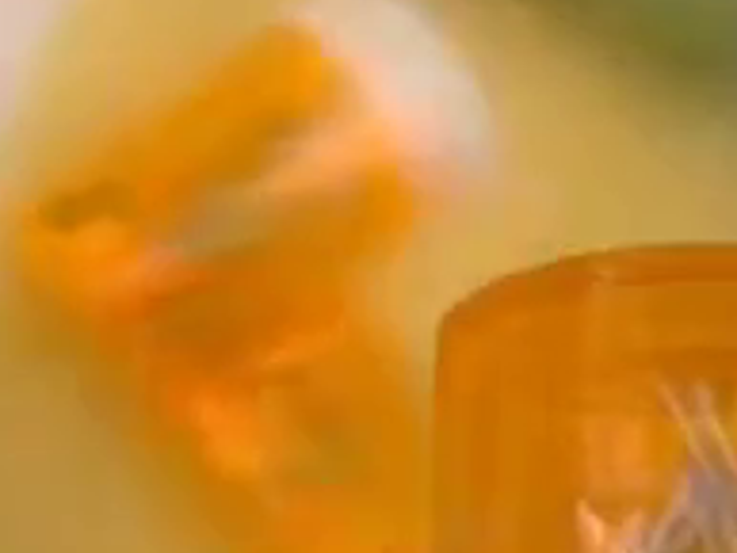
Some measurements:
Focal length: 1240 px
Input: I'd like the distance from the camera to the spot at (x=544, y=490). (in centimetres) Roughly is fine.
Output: Approx. 8 centimetres.
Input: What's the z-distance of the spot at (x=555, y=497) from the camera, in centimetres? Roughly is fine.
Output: Approx. 8 centimetres.
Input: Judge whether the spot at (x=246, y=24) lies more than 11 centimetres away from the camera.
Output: Yes.
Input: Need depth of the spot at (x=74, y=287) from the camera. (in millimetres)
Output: Approx. 231 millimetres.
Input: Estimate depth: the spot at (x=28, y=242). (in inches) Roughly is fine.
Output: Approx. 9 inches.
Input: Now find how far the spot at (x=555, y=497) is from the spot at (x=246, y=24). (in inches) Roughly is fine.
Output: Approx. 7 inches.
